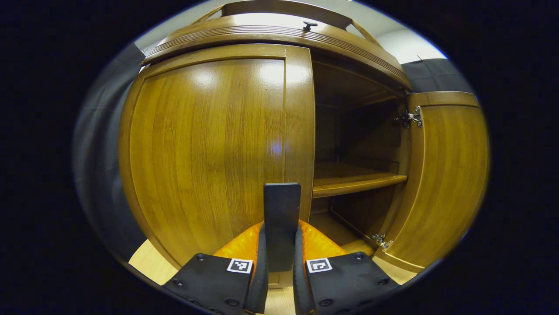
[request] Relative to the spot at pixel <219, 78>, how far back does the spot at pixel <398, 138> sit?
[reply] I'd say 12.3 cm.
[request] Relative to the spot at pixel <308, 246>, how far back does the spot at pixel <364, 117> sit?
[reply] I'd say 28.2 cm.
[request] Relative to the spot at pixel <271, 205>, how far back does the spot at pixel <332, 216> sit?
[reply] I'd say 41.7 cm.
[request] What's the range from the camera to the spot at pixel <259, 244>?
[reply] The depth is 9.5 cm.
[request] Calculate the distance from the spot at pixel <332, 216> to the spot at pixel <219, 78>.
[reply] 63.7 cm or so.
